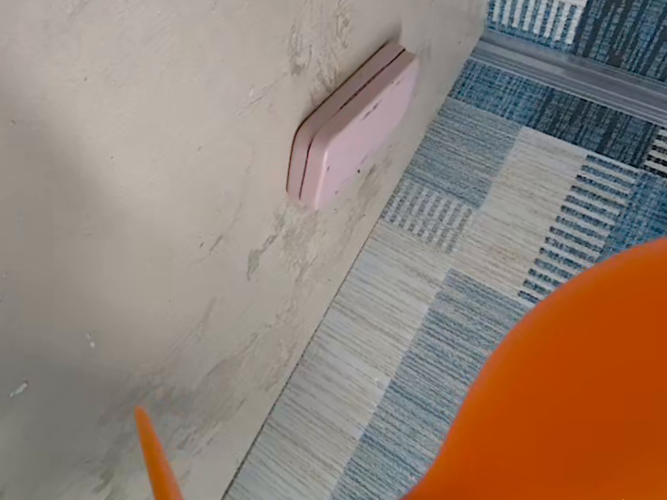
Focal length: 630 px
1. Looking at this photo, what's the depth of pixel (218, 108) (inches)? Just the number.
13.7
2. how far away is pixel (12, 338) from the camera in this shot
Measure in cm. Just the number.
26.8
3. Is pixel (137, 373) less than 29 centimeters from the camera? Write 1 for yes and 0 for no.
0
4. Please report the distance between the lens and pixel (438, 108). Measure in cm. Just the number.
85.8
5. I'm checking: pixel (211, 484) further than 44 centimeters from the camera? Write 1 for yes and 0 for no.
1
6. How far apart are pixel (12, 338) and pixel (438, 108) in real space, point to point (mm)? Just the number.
684
